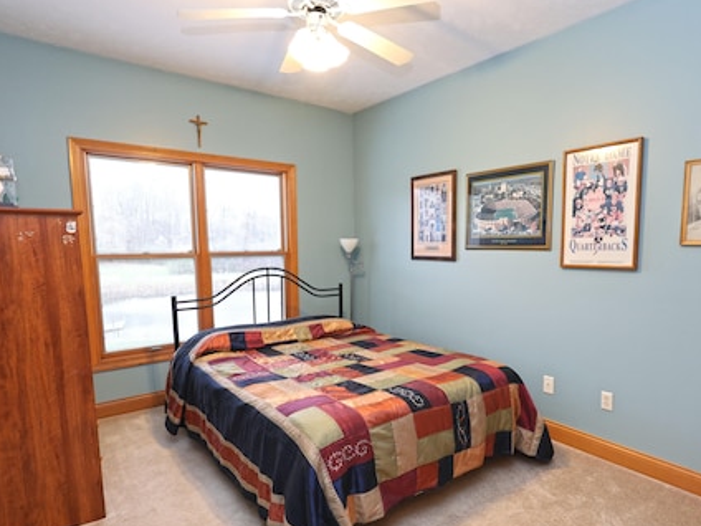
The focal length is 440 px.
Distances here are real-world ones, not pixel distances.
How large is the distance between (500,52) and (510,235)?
125 centimetres

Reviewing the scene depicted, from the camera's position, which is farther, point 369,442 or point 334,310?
point 334,310

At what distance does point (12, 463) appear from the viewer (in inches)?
76.9

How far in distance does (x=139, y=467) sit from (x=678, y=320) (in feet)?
10.3

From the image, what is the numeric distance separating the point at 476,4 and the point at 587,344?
6.80ft

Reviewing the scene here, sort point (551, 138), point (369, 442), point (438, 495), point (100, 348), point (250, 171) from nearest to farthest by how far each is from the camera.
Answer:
point (369, 442), point (438, 495), point (551, 138), point (100, 348), point (250, 171)

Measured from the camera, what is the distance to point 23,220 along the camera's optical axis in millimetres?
1978

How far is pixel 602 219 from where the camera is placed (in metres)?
2.47

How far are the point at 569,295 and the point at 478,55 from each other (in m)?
1.77

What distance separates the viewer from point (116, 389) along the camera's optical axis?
3408 millimetres

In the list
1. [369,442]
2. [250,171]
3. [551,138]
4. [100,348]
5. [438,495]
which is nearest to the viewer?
[369,442]

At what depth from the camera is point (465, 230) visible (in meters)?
3.33

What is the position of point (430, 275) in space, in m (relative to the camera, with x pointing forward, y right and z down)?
(3.66, 0.70, 0.11)

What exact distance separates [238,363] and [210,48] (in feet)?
6.88

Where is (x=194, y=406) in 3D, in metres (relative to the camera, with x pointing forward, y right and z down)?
(2.76, -0.96, 0.90)

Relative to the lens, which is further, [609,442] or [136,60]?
[136,60]

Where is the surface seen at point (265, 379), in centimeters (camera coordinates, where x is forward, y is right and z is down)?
(244, -46, 65)

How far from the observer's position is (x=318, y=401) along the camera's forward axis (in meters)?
2.01

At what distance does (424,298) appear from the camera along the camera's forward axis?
3.74 m

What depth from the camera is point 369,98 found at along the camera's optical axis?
406 centimetres

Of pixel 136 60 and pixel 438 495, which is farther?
pixel 136 60

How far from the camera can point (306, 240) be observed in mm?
4310

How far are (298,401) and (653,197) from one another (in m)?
2.14
